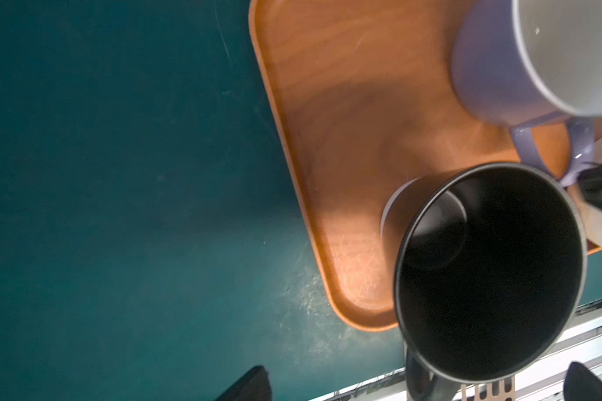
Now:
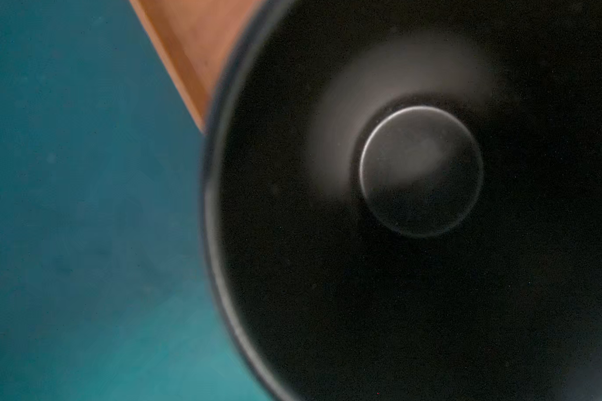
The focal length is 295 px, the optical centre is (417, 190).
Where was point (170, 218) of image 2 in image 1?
[241, 235]
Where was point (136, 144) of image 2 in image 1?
[230, 178]
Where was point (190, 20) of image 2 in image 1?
[294, 105]
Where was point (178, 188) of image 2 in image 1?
[253, 214]
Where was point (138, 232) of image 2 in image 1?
[213, 242]
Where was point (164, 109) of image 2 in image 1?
[259, 158]
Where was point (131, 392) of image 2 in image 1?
[166, 375]
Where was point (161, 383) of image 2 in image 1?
[194, 368]
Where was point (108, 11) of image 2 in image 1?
[237, 88]
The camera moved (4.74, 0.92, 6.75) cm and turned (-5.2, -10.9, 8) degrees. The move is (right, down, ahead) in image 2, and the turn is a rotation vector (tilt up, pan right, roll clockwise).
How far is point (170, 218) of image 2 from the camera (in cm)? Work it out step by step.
In image 1: (241, 235)
Lens distortion: small
Without the rotation = (241, 235) rotated by (5.2, 10.9, -8) degrees = (317, 223)
Shift in x = 317 - 170 = 147 px
Pixels from centre = 317 - 417 = -100 px
Depth = (focal length · move right - pixels from centre · move ahead) / shift = (295 · 4.74 - (-100) · 6.75) / 147 = (1398.3 - (-675)) / 147 = 2073.3 / 147 = 14.1 cm
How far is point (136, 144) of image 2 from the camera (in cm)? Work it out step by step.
In image 1: (230, 178)
Lens distortion: small
Without the rotation = (230, 178) rotated by (5.2, 10.9, -8) degrees = (299, 174)
Shift in x = 299 - 136 = 163 px
Pixels from centre = 299 - 417 = -118 px
Depth = (focal length · move right - pixels from centre · move ahead) / shift = (295 · 4.74 - (-118) · 6.75) / 163 = (1398.3 - (-796.5)) / 163 = 2194.8 / 163 = 13.5 cm
